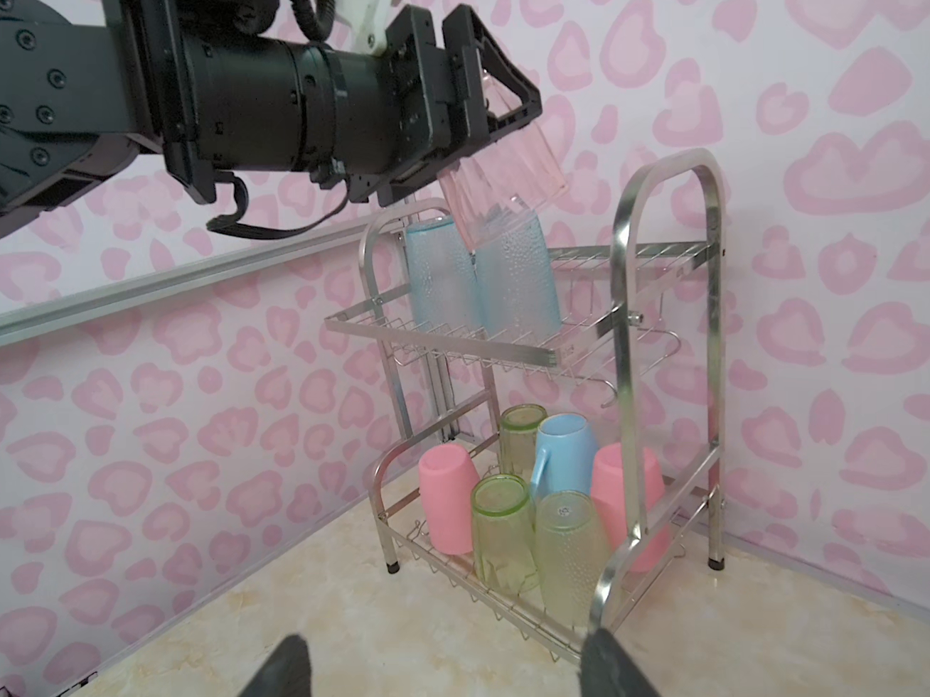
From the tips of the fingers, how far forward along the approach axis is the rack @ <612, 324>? approx. 246 millimeters
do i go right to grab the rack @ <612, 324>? yes
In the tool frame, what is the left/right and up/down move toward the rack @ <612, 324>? right 121 millimeters; down 23 millimeters
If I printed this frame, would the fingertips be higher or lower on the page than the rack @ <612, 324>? lower
